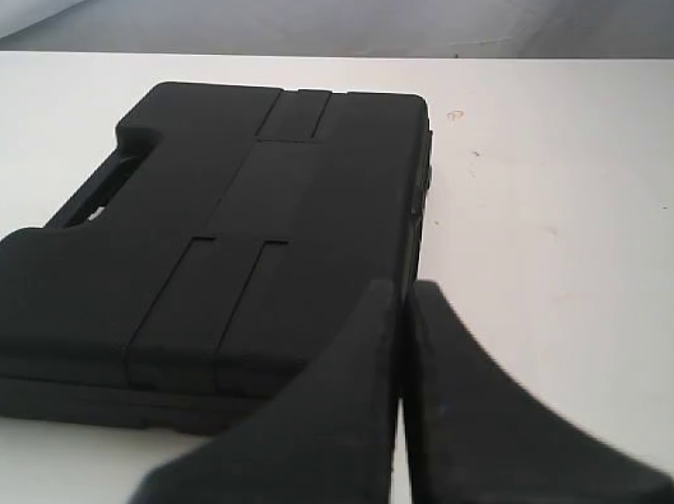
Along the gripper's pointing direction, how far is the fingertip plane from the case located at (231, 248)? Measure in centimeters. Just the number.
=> 19.7
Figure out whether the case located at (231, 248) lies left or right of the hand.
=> left
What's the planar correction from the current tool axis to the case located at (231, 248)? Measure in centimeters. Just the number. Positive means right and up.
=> -8.4, -7.3
